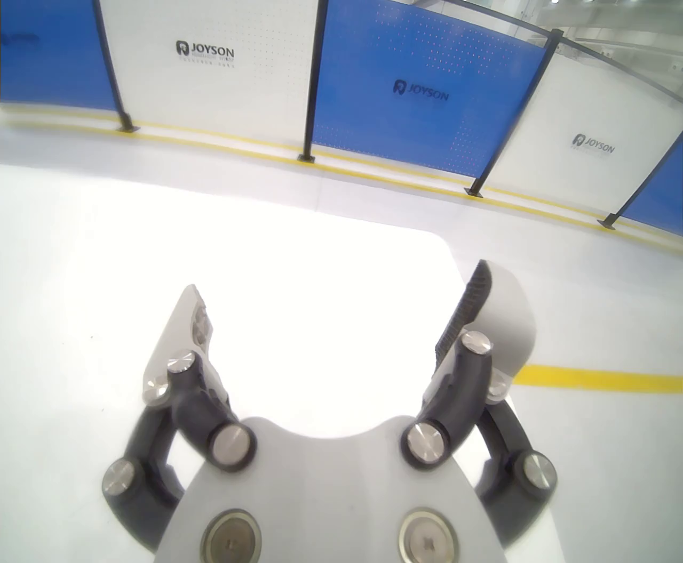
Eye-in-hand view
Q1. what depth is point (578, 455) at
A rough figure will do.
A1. ~35 inches

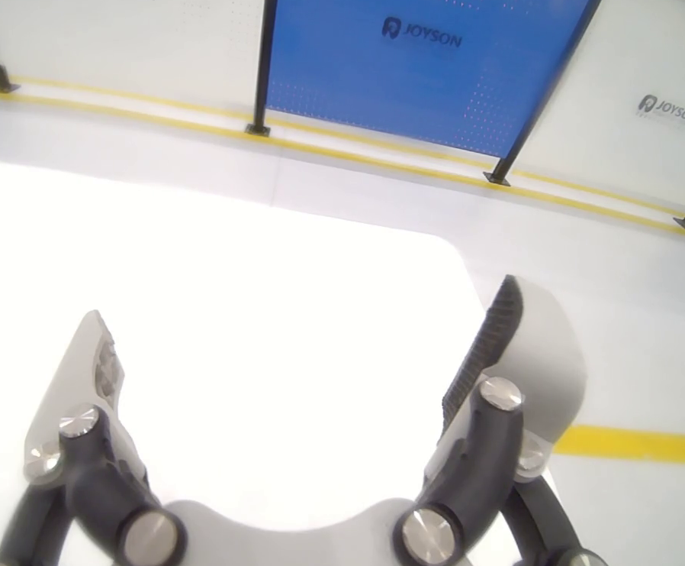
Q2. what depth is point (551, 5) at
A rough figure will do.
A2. ~73 inches

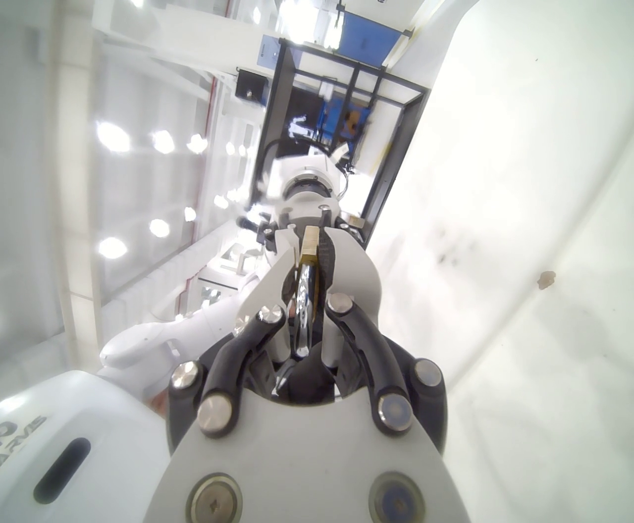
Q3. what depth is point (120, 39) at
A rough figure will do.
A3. ~108 inches

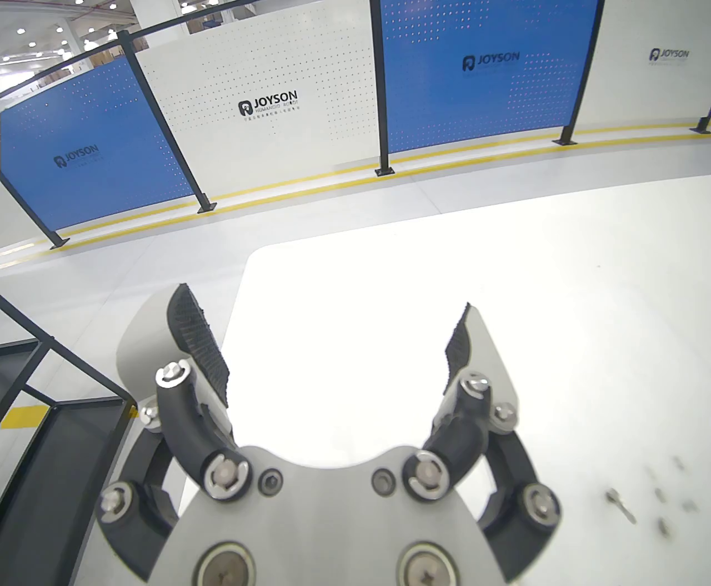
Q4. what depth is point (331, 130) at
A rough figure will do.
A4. ~75 inches

